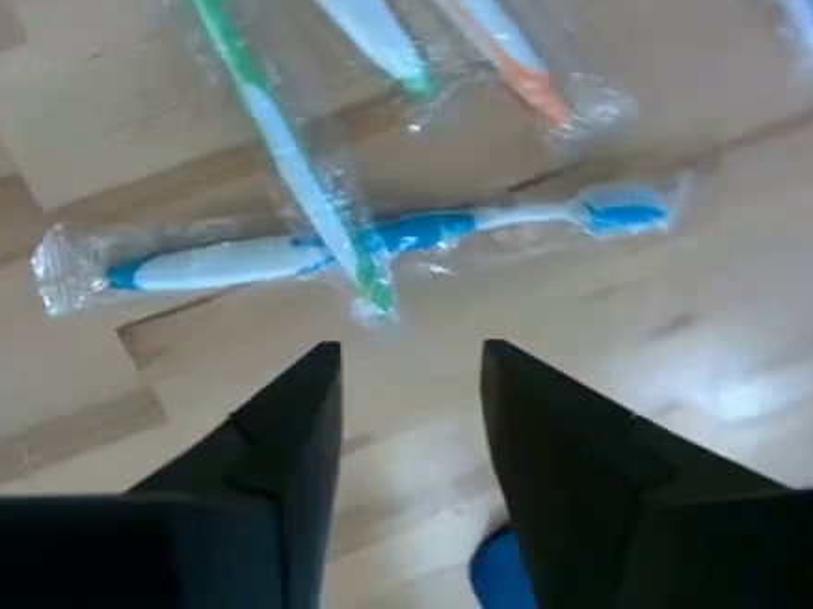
Give me the depth of the blue-and-white toothbrush at [231, 265]. Use centimetres. Answer: 19.0 centimetres.
